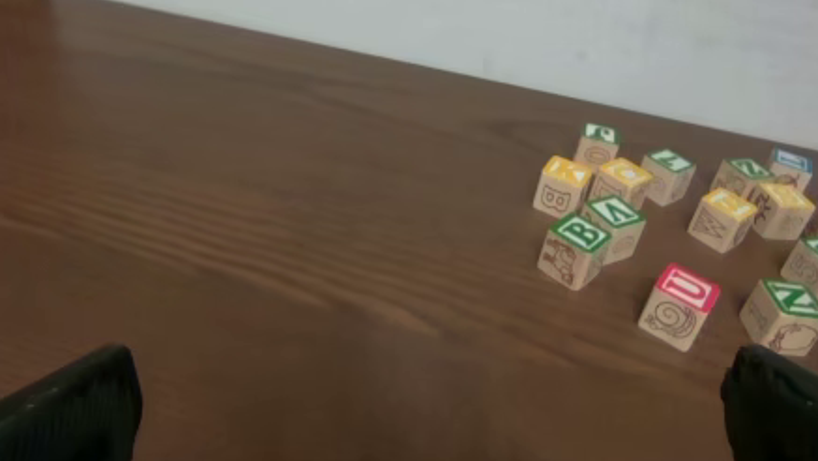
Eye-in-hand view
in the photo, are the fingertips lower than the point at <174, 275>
Yes.

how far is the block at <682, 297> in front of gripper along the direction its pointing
7.6 in.

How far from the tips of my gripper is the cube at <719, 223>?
14.8 in.

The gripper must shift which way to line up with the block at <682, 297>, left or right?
Right.

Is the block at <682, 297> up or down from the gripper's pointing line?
Down.

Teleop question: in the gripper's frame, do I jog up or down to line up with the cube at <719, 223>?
Down.

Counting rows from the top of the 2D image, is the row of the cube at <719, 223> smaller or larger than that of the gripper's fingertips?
Smaller.

